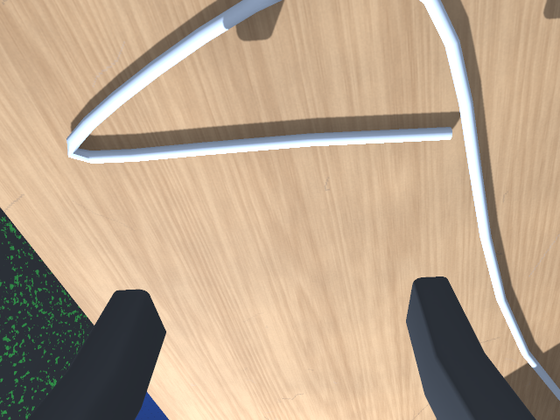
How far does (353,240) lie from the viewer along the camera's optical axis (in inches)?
6.23

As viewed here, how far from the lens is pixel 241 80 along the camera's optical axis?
123 millimetres

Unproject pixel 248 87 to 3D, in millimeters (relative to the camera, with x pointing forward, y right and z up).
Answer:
(125, -10, 39)

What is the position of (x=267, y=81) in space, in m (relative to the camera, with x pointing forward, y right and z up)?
(0.123, -0.004, 0.041)

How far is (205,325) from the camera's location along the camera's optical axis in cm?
19.1

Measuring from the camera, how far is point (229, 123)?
0.132 metres

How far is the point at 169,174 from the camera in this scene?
14.4cm

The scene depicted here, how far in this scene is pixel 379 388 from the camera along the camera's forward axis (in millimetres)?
219

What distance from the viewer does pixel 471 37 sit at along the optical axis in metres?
0.112

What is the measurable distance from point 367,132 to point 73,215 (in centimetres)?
11.5

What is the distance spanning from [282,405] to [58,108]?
19.3cm

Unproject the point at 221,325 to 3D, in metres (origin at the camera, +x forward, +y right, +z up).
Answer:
(0.190, -0.028, -0.056)

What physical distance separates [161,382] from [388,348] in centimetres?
12.5

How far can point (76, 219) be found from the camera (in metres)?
0.157

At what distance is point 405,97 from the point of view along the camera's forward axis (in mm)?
124
